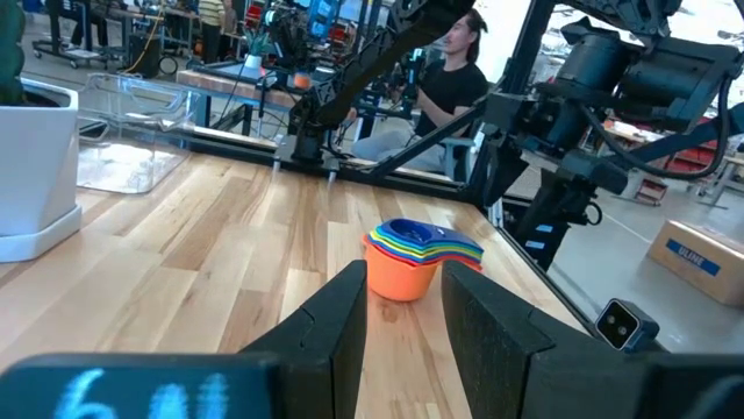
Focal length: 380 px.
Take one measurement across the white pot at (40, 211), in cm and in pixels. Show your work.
Physical size ≈ 16.9 cm
Edge pixels: (40, 83), (40, 254)
Size in pixels = 254 - 83 = 171 px
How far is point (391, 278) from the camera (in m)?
0.39
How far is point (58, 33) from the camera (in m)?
3.87
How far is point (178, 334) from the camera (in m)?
0.30
